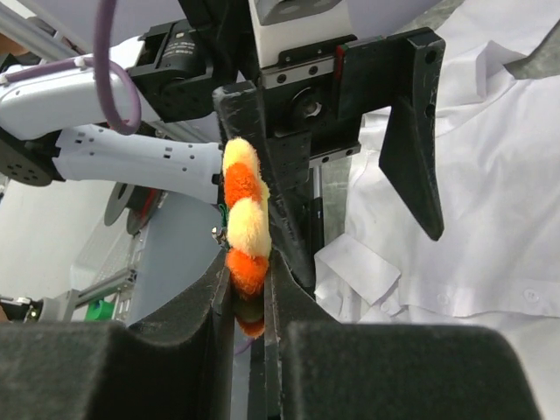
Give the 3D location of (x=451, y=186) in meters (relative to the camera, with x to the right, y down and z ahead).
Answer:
(0.176, -0.024, 0.395)

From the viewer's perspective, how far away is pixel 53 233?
2411 millimetres

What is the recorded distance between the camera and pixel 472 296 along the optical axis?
1.139ft

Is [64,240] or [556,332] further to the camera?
[64,240]

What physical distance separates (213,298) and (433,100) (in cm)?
20.2

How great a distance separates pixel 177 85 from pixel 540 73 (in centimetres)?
37.0

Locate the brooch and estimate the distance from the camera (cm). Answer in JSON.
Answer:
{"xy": [246, 223], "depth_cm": 11.2}

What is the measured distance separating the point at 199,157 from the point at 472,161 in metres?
0.299

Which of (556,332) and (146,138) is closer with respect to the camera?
(556,332)

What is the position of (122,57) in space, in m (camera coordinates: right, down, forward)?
(-0.136, -0.132, 0.322)

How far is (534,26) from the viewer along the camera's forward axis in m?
0.424

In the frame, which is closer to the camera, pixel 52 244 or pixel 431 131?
pixel 431 131

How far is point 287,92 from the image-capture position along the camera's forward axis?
0.763ft

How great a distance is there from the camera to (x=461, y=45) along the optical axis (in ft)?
1.573

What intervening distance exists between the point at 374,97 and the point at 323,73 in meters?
0.038

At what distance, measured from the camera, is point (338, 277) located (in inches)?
17.74

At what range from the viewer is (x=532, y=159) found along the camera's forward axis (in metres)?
0.360

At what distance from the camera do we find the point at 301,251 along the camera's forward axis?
229 mm
